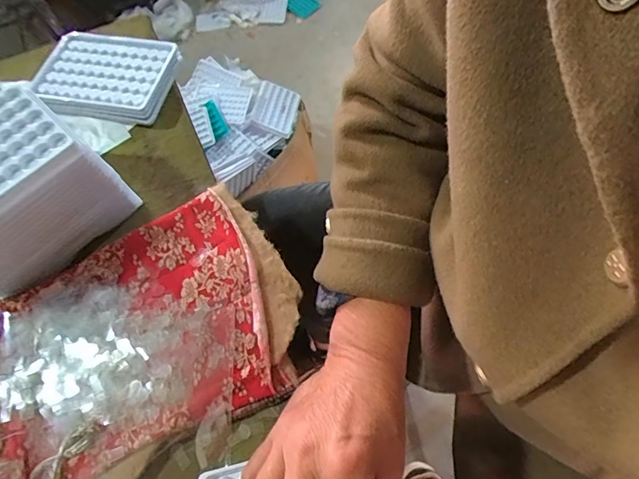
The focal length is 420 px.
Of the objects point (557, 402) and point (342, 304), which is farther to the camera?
point (342, 304)

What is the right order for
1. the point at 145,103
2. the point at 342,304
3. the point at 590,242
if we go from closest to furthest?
the point at 590,242
the point at 342,304
the point at 145,103

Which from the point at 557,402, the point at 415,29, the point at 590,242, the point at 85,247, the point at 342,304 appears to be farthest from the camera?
the point at 85,247

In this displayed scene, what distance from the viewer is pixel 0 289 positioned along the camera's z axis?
31.5 cm

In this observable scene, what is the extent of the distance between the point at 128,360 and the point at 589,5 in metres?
0.319

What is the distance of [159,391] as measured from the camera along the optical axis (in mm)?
295

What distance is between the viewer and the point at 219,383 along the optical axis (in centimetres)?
29.7

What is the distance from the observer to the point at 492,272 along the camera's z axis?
0.205 metres

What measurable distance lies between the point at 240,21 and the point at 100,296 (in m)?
1.473

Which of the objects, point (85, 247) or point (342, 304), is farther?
point (85, 247)

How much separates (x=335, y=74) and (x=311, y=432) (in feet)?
4.636

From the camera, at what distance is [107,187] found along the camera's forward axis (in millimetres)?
334

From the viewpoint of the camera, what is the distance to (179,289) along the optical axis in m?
0.331

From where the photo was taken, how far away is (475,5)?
6.70 inches

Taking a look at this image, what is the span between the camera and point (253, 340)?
30.8cm

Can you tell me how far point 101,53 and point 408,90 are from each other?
33.8 centimetres

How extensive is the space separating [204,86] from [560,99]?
86.8 centimetres

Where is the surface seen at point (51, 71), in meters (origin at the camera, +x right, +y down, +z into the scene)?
(-0.269, -0.169, 0.425)

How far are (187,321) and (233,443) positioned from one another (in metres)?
0.093

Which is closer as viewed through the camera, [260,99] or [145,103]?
[145,103]

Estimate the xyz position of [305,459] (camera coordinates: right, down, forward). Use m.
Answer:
(-0.008, 0.124, 0.239)

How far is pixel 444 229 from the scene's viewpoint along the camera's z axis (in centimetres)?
28.2

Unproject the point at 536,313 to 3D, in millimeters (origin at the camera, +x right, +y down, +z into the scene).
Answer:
(105, 36, 205)
